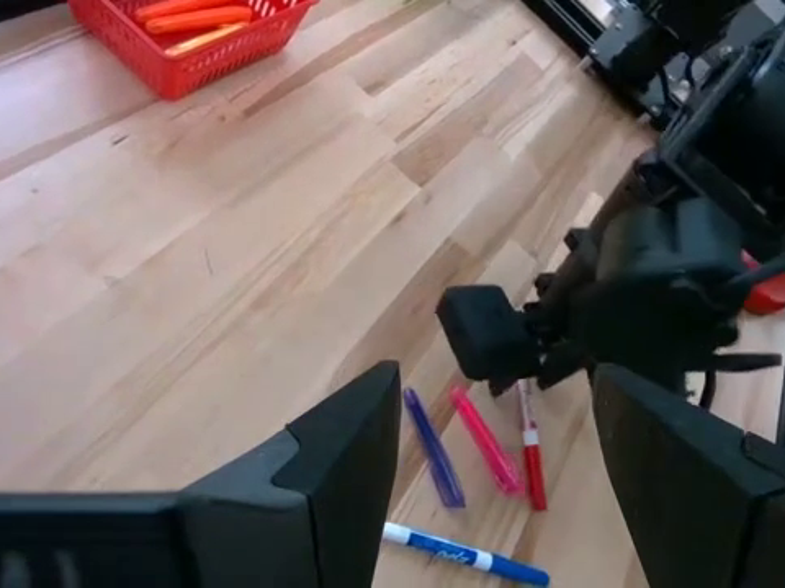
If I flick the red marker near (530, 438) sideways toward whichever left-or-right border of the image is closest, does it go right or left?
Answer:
right
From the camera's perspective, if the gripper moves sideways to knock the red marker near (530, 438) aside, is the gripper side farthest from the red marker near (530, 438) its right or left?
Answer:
left
